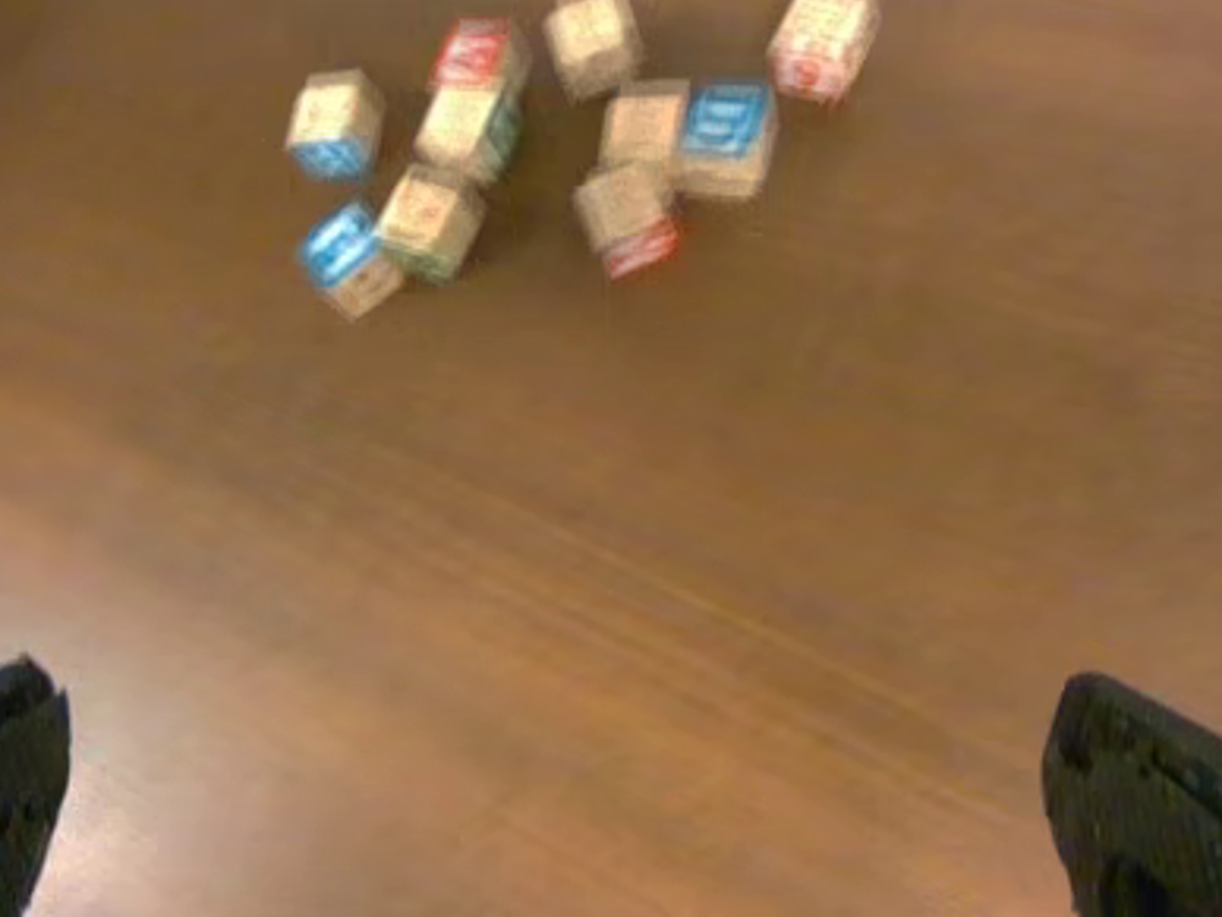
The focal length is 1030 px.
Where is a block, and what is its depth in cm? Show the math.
Position in the image: (348, 266)
Edges: (326, 222), (374, 303)
Span in the image = √((374 − 326)² + (303 − 222)²) = 94 px
Real span ≈ 4.2 cm
Depth = focal length × real span ÷ span in the image = 1030 × 4.2 ÷ 94 = 46.0 cm
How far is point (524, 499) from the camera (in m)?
0.413
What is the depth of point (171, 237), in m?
0.521
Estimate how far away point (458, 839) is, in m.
0.371
